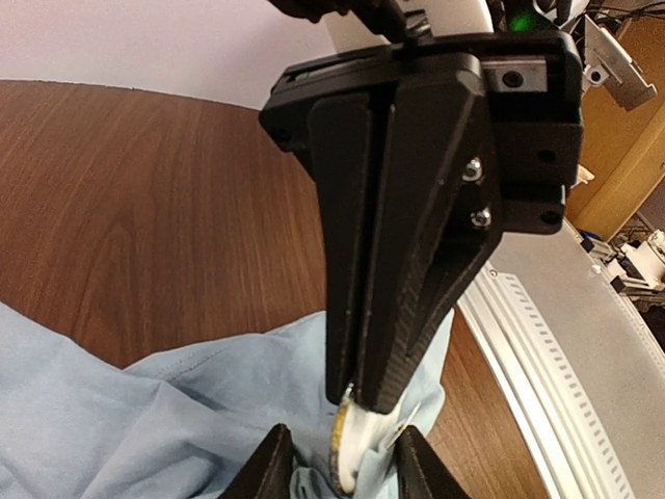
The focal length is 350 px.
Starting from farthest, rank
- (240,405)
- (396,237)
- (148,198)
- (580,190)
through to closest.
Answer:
(580,190) → (148,198) → (240,405) → (396,237)

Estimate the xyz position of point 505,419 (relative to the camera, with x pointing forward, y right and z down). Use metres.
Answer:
(0.229, 0.125, 0.122)

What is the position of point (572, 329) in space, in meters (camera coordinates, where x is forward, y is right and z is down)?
(0.363, 0.285, 0.086)

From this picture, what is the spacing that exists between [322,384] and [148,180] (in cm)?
21.3

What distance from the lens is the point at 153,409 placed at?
12.9cm

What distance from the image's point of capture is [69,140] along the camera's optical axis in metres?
0.24

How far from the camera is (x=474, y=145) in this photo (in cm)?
7.5

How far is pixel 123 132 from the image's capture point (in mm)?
282

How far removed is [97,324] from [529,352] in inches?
13.69

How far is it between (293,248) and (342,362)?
198 millimetres

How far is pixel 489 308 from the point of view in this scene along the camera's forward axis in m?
0.32

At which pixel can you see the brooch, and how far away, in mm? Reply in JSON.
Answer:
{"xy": [358, 448], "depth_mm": 79}

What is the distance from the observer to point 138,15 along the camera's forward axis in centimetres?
31.0

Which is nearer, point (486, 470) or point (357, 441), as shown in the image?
point (357, 441)

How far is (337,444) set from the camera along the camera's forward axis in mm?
73

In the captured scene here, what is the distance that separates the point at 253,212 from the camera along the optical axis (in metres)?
0.28

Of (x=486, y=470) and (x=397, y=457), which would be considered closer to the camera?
(x=397, y=457)

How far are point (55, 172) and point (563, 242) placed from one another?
75.5 cm
